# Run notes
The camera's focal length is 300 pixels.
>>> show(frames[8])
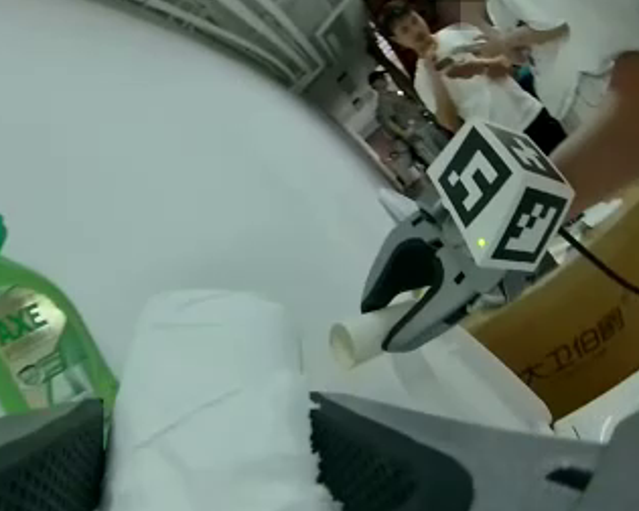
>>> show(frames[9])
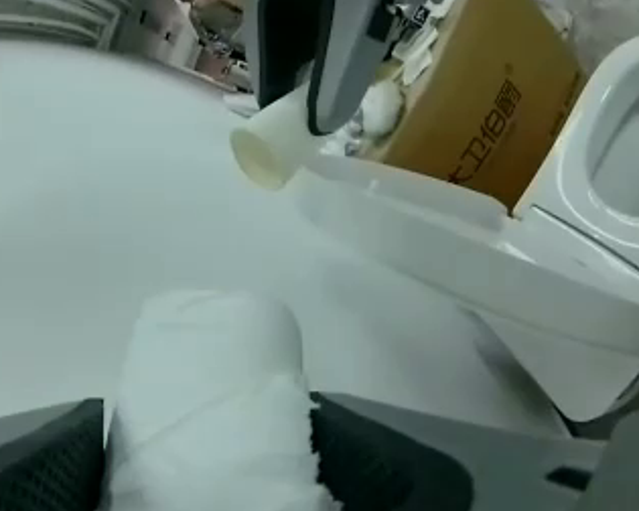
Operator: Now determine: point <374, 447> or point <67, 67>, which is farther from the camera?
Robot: point <67, 67>
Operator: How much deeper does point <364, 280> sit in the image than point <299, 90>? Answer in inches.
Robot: 16.8
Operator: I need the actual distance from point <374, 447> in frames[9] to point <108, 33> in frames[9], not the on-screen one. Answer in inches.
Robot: 156.4
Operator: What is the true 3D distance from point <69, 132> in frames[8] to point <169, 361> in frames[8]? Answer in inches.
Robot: 18.6
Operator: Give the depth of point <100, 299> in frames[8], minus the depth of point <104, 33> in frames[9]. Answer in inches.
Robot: -77.9
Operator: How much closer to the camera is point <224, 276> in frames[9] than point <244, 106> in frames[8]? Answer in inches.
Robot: 33.6
